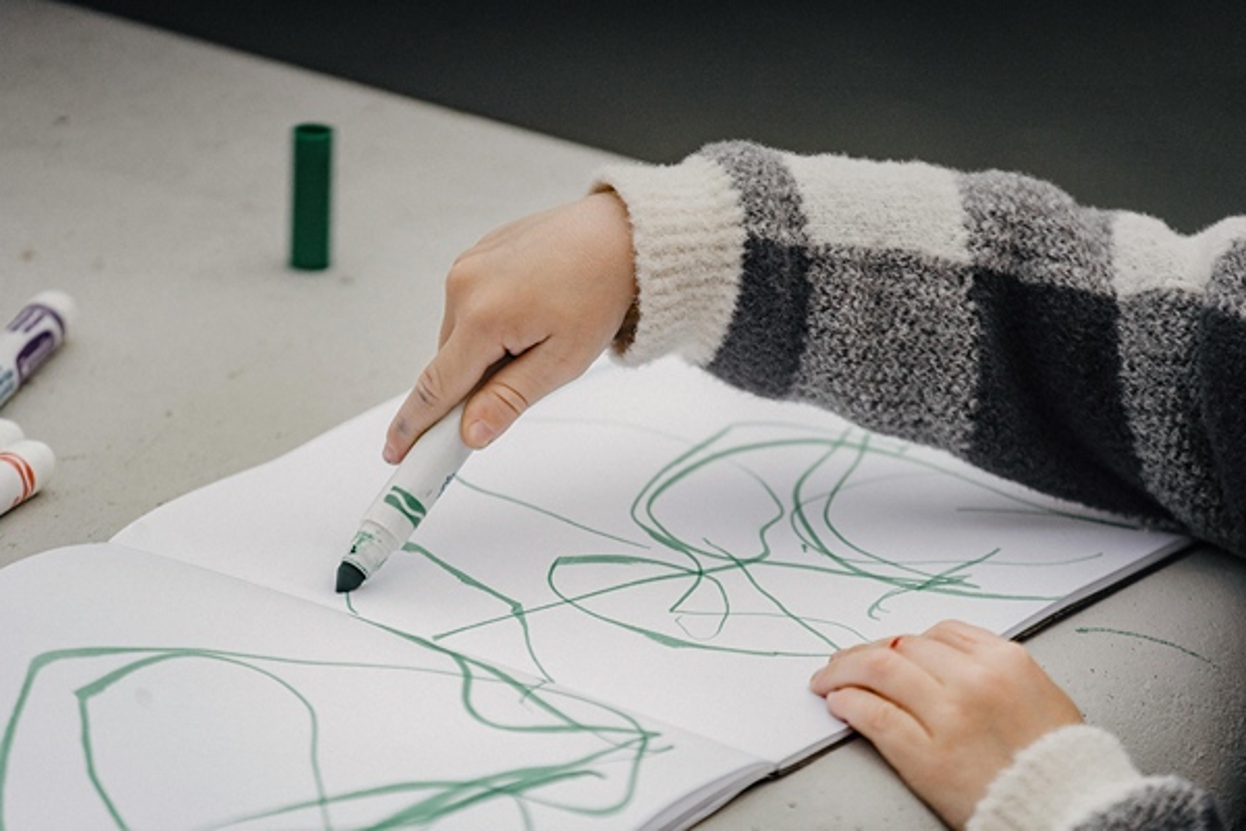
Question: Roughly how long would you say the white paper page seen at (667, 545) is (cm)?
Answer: about 30.0 centimetres

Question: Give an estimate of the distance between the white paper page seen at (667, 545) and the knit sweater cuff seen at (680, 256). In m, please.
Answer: about 0.082 metres

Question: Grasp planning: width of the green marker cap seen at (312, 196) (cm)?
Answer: about 1.4 centimetres

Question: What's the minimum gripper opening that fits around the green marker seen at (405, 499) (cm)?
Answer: about 1.3 centimetres

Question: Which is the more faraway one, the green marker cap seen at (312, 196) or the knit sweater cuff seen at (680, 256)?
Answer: the green marker cap

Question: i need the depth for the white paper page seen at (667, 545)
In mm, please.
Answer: about 694 millimetres

